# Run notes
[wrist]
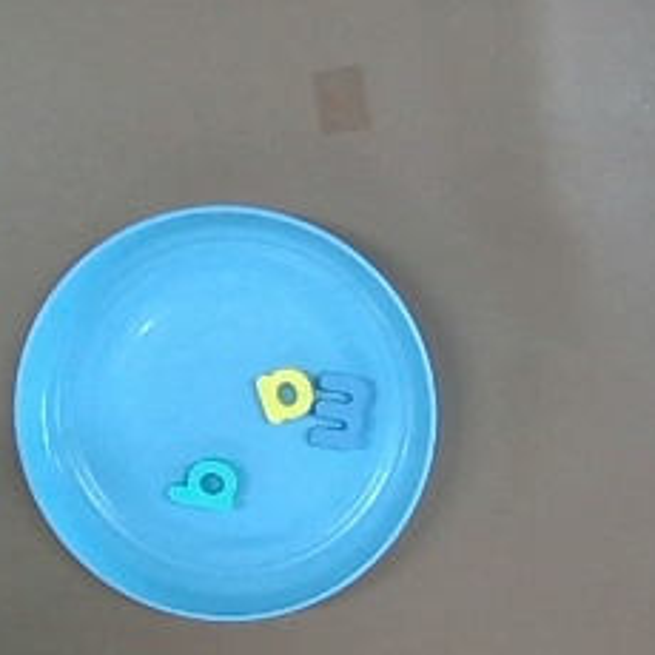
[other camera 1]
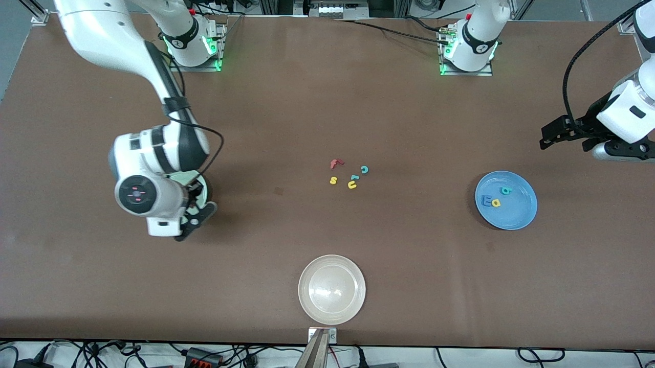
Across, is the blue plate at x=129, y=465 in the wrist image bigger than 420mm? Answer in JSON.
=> {"result": false}
